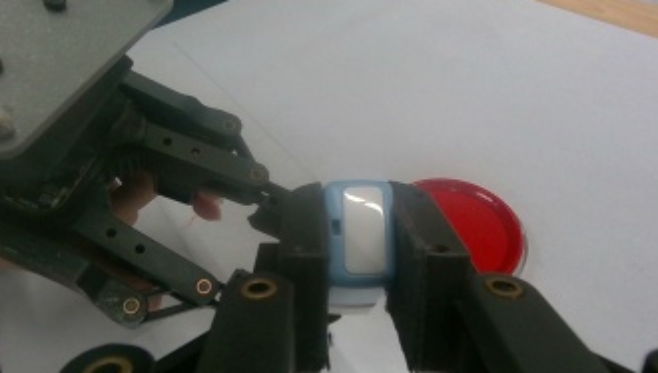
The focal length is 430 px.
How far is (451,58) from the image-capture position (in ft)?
1.20

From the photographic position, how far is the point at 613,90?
31.4 cm

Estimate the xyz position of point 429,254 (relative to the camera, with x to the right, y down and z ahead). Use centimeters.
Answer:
(1.7, 1.2, 7.5)

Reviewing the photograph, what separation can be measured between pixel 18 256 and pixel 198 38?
14.11 inches

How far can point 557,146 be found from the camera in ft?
0.92

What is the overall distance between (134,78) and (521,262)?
7.48 inches

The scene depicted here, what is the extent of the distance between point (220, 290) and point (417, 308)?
79 mm

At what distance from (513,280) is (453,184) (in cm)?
17.8

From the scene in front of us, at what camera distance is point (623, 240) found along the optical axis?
8.92 inches

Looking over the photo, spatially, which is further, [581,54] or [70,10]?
[581,54]

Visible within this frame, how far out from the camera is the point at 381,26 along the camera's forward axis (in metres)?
0.41

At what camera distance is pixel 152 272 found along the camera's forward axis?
130mm

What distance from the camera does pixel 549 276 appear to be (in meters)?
0.22

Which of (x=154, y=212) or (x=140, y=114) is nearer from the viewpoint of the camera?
(x=140, y=114)

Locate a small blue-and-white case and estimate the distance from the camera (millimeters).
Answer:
[357, 234], 92 millimeters

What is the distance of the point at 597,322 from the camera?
0.650 feet

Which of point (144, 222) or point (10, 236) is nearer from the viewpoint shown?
point (10, 236)

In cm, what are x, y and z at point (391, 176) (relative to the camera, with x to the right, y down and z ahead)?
(4.0, -0.6, 27.8)
